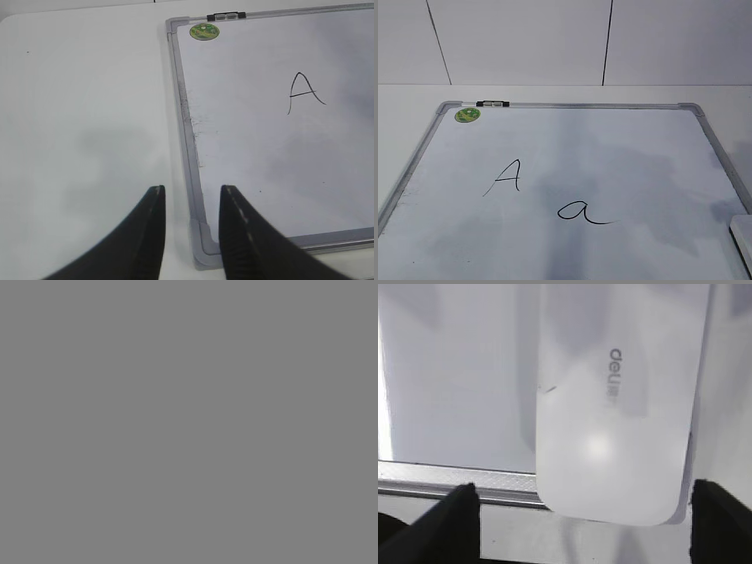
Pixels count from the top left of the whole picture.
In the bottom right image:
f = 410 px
Operator: What's the distance to the spot at [413, 482] from the camera position?
Robot: 0.229 metres
Operator: As seen in the photo, which lies farther from the camera: the spot at [460, 506] or the spot at [606, 449]?
Robot: the spot at [606, 449]
Operator: in the picture how much farther away the spot at [506, 457] is than the spot at [587, 476]
Robot: 0.044 metres
Operator: Is it the spot at [615, 357] or the spot at [465, 507] that's farther from the camera?
Robot: the spot at [615, 357]
